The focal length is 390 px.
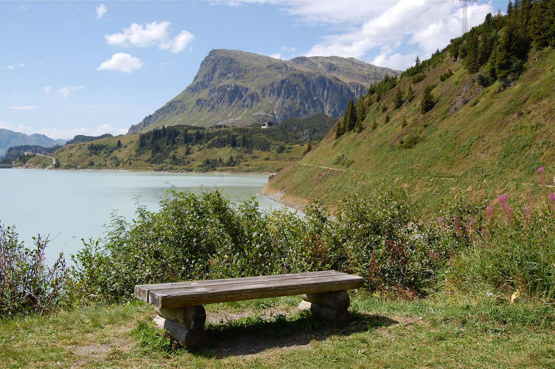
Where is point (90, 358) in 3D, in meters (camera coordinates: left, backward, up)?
(2.09, -4.37, -1.94)

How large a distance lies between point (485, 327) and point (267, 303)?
3.32 meters

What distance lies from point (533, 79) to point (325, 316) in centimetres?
3130

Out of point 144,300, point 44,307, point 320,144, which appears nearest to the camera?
point 144,300

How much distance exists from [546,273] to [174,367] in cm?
528

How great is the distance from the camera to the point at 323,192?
40.3m

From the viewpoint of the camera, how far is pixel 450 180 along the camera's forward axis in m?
26.8

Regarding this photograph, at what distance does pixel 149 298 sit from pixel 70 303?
12.1 ft

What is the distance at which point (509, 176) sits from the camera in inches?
910

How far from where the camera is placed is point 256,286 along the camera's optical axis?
16.8 feet

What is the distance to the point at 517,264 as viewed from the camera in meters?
5.89

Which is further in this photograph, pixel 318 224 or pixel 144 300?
pixel 318 224

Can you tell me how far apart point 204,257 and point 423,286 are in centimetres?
464

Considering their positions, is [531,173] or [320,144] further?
[320,144]

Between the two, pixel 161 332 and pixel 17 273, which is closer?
pixel 161 332

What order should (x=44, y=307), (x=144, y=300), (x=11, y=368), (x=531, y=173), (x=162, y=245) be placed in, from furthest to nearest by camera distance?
(x=531, y=173) → (x=162, y=245) → (x=44, y=307) → (x=144, y=300) → (x=11, y=368)

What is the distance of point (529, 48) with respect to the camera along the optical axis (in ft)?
107

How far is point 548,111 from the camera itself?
82.1ft

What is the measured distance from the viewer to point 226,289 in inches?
193

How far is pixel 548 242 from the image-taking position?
5.96m

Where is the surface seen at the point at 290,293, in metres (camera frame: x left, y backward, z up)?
(-0.18, -5.36, -1.50)

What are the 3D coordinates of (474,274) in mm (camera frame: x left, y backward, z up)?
(-3253, -6441, -1484)

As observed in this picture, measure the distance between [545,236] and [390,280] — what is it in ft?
9.20
